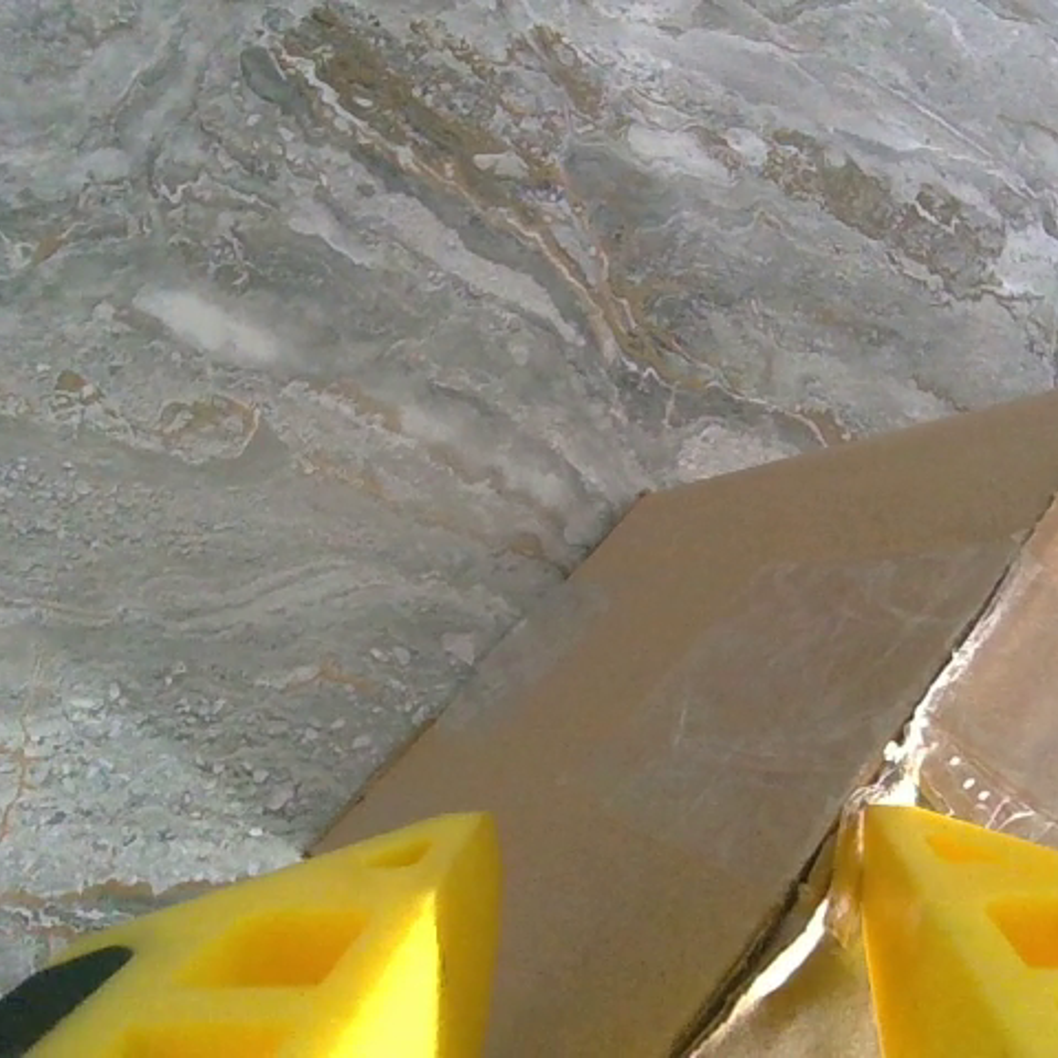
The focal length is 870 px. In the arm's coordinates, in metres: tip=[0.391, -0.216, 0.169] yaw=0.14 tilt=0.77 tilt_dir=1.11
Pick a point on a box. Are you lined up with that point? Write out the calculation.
Box: pixel (1037, 571)
Going straight down, the gripper lands at: (405, 754)
Gap right in the picture: about 0.044 m
Gap up in the picture: about 0.032 m
Picture right, in the arm's axes = (cos(yaw), sin(yaw)) = (cos(0.14), sin(0.14)) = (0.990, 0.140)
Picture up, in the arm's axes = (-sin(yaw), cos(yaw)) = (-0.140, 0.990)
Move = gap right * picture right + gap up * picture up = 0.044 * (0.990, 0.140) + 0.032 * (-0.140, 0.990) = (0.039, 0.038) m
Goal = tip + move = (0.391, -0.216) + (0.039, 0.038) = (0.430, -0.178) m
Distance to move = sqrt(0.039^2 + 0.038^2) = 0.054 m
Lined up (within 0.02 m)? 0.054 >= 0.02, so no
